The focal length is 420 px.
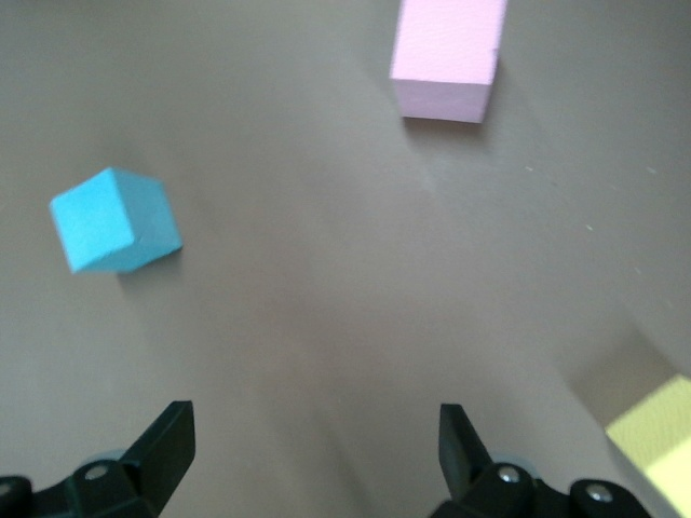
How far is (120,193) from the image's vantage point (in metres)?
0.310

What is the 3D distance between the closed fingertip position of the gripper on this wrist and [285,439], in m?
0.190

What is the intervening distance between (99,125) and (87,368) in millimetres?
223

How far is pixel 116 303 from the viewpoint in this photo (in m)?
0.372

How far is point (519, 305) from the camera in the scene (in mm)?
292

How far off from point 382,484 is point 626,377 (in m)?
0.186

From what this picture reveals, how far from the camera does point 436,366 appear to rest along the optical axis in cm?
30.5

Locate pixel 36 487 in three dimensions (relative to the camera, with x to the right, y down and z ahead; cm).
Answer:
(-28.9, 21.0, 38.5)

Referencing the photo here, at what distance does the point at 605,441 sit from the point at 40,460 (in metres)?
0.476

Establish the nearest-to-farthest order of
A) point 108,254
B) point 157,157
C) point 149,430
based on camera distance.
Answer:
point 149,430 → point 108,254 → point 157,157

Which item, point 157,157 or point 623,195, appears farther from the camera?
point 157,157

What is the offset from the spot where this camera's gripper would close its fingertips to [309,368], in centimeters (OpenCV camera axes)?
(-2.0, 2.5, 16.4)

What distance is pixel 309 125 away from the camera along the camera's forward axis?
1.096ft

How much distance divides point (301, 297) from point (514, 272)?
16.0cm

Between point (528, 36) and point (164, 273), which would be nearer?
point (528, 36)

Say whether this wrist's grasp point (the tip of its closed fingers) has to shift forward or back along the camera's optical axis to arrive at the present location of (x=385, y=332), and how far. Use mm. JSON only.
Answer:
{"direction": "forward", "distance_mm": 150}

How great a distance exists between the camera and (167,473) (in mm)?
127

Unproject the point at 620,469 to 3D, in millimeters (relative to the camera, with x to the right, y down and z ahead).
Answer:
(179, 138, 273)

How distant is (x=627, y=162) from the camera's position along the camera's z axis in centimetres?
28.0

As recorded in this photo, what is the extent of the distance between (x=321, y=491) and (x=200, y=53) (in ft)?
1.237

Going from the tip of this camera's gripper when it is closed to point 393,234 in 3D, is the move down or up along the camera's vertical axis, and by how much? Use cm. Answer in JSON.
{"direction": "up", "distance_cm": 7.9}

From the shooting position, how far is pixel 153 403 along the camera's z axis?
36.0 cm

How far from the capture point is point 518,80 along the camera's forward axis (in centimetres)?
29.7

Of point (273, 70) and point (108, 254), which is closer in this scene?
point (108, 254)

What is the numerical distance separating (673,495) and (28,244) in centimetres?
52.7

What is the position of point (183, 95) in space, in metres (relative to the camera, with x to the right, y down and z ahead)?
(-0.144, -0.144, 0.362)

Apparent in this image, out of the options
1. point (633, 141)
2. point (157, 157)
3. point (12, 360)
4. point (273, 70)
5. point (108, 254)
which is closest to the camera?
point (633, 141)
